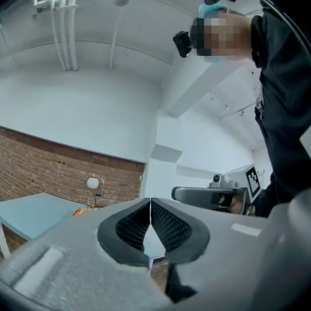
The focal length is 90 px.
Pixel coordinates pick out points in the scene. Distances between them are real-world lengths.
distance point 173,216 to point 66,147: 149.7 centimeters.
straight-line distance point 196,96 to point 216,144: 157.1 centimeters.
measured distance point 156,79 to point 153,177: 199.5 centimeters.
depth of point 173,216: 6.6 centimeters.
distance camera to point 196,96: 93.7 centimeters.
